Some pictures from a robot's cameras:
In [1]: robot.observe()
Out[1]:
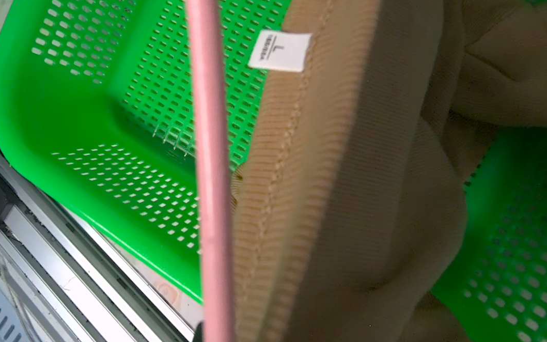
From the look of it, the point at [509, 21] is 231 mm from the camera.
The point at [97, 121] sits 280 mm from the camera.
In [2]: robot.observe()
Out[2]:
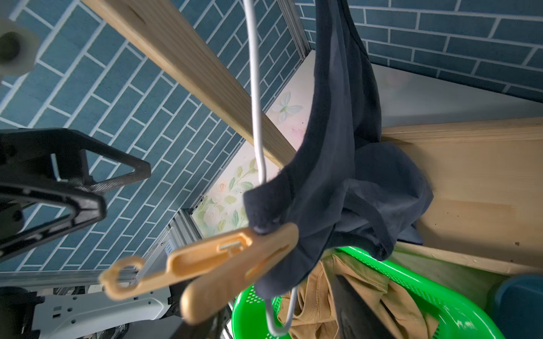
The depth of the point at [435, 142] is 405 mm.
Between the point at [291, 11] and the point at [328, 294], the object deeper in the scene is the point at [291, 11].
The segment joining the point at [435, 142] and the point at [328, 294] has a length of 364 mm.
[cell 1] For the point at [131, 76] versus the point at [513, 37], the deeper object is the point at [131, 76].
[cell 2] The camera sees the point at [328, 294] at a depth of 334 mm.
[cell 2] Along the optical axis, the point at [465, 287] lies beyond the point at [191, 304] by 260 mm.
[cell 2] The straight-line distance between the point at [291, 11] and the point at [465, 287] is 763 mm.
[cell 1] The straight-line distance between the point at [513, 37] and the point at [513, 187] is 88 mm.
